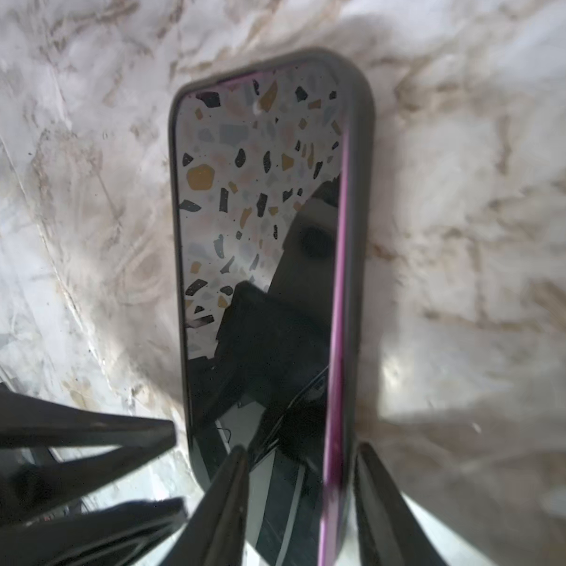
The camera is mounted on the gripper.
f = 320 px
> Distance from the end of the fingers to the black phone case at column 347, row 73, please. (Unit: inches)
Roughly 3.9 in
